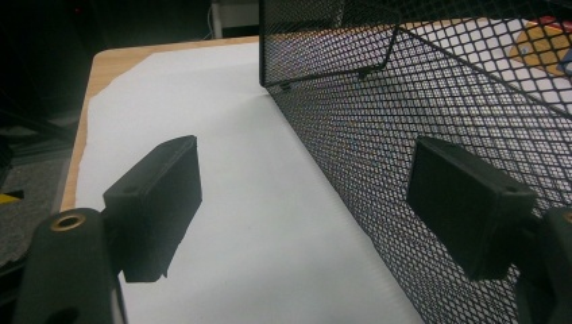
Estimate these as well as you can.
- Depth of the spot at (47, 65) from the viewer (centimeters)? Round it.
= 117
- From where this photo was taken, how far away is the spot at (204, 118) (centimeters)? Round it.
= 30
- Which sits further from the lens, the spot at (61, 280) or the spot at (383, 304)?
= spot at (383, 304)
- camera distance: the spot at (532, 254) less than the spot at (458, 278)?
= Yes
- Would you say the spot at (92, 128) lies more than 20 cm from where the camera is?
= Yes
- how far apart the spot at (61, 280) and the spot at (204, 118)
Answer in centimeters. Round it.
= 26
